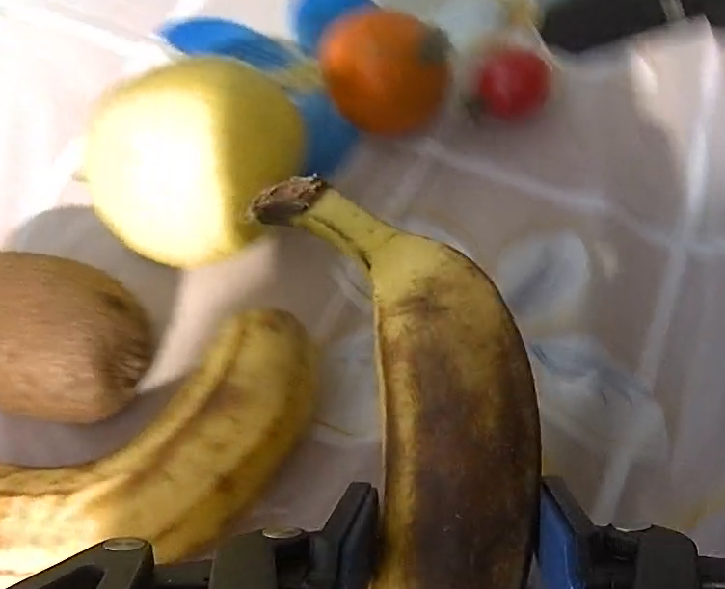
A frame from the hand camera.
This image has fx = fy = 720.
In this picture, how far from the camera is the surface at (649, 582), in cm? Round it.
8cm or so.
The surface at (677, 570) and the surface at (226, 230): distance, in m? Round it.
About 0.15m apart.
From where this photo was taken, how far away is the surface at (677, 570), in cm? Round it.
Roughly 8cm from the viewpoint.
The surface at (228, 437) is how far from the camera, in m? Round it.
About 0.17m from the camera.
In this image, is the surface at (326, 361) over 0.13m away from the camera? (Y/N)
Y
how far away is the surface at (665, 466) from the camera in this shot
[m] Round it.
Its depth is about 0.19m.
